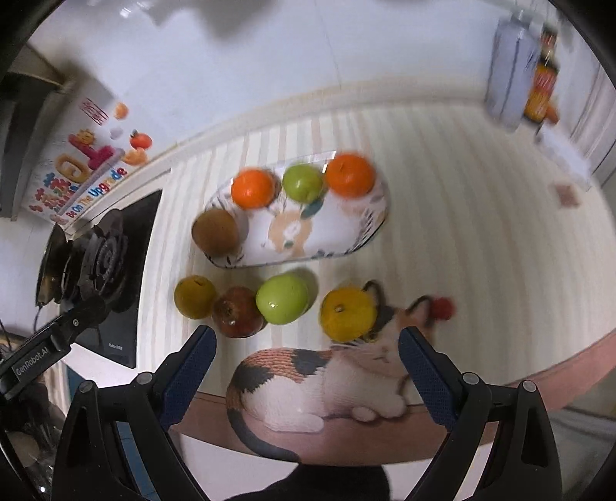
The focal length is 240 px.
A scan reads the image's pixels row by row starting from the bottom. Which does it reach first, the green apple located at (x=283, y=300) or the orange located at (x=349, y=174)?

the green apple

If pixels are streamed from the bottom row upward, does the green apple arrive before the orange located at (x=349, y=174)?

yes

